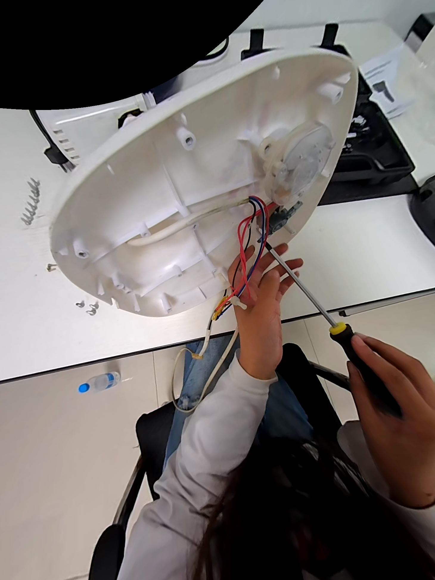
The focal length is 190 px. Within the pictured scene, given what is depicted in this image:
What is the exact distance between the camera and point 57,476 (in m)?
1.11

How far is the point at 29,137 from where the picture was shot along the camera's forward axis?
1.213ft

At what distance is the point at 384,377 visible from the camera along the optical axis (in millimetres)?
167

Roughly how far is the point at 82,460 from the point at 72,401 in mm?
382

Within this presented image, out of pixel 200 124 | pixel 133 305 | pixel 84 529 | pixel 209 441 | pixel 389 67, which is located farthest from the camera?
pixel 84 529

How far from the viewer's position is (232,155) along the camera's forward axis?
0.458 ft

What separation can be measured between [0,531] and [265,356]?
1566 mm

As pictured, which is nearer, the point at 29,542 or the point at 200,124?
the point at 200,124

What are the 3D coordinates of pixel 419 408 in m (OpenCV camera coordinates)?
(0.164, 0.096, 0.152)

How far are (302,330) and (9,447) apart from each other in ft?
5.20

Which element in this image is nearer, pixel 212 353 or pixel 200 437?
pixel 200 437

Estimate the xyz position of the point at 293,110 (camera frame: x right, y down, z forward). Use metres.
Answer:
(0.054, -0.127, 0.133)

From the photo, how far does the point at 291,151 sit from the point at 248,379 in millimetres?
196

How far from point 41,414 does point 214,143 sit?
1692 millimetres

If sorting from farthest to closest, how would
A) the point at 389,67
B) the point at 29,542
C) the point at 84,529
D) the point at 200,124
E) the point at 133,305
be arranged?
1. the point at 84,529
2. the point at 29,542
3. the point at 389,67
4. the point at 133,305
5. the point at 200,124

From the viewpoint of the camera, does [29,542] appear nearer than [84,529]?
Yes

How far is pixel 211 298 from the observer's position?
0.831ft

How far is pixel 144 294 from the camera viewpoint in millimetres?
206

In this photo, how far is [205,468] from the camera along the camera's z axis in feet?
0.69

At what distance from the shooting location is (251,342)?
19.2 centimetres

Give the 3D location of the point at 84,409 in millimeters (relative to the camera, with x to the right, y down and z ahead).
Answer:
(-980, 875, 1376)

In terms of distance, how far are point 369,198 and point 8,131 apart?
2.220ft

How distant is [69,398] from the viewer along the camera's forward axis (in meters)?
1.32
